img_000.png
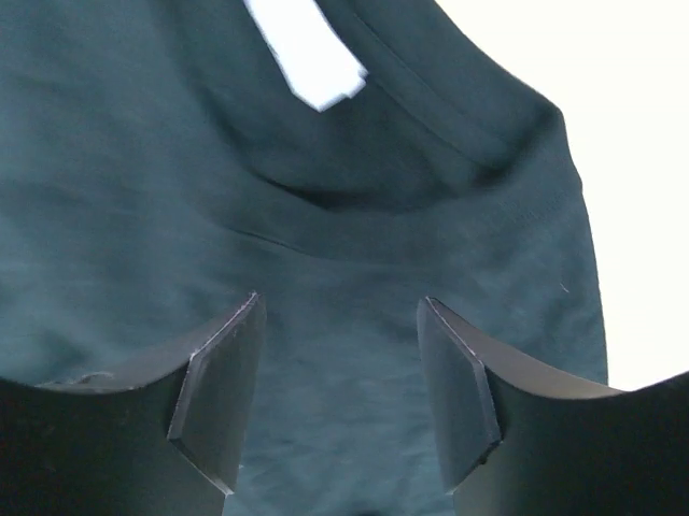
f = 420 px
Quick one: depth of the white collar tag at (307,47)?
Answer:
140 mm.
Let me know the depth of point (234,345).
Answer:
111 mm.
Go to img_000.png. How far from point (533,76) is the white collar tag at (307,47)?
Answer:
74 mm.
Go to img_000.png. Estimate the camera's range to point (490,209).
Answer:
153 mm.
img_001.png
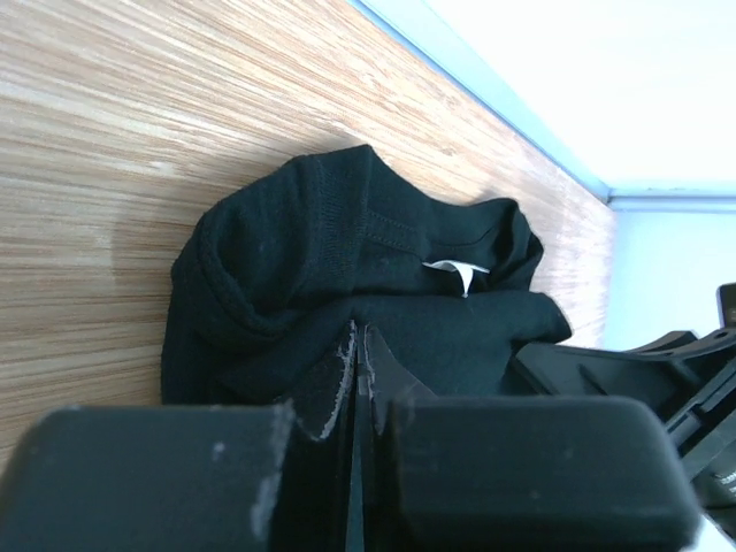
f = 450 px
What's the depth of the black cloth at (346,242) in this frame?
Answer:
141 mm.
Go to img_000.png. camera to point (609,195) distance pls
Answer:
144 mm.
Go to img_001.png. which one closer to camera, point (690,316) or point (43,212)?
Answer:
Point (43,212).
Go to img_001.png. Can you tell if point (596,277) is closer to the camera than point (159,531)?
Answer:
No.
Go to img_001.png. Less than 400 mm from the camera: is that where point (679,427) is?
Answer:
Yes.
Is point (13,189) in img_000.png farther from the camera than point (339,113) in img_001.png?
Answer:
Yes.
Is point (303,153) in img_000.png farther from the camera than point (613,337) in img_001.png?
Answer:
No.
